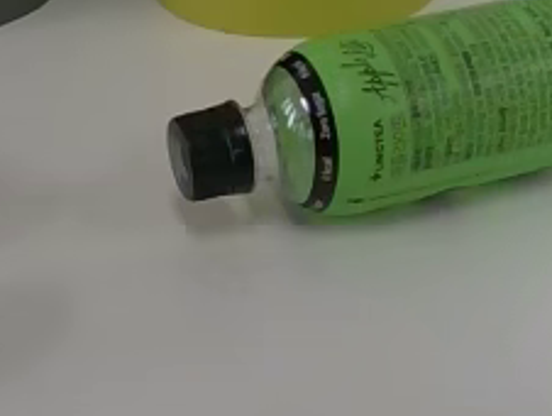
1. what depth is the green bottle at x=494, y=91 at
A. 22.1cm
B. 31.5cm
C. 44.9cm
B.
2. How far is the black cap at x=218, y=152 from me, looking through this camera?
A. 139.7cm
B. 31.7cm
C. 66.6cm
B.
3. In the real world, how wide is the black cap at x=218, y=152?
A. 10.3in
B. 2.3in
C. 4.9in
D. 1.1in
D.
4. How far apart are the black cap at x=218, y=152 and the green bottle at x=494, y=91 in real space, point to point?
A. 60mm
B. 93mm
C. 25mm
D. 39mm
B.
